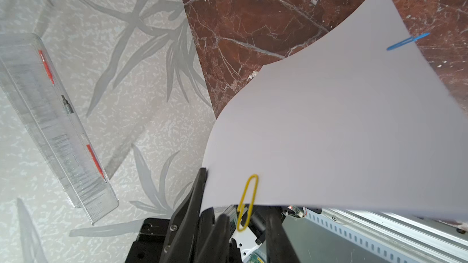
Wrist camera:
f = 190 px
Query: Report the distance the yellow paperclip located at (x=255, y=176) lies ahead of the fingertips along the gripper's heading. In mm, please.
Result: 31 mm
